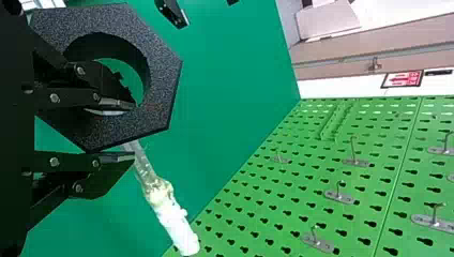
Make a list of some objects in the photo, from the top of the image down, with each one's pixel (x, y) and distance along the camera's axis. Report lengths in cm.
1. red sign: [407, 78], 125.6 cm
2. metal pegboard hook: [278, 159], 86.8 cm
3. metal pegboard hook: [352, 161], 72.9 cm
4. green pegboard: [334, 165], 74.4 cm
5. green pegboard: [422, 181], 58.6 cm
6. metal pegboard hook: [338, 196], 63.9 cm
7. metal pegboard hook: [433, 222], 49.5 cm
8. metal pegboard hook: [311, 239], 56.9 cm

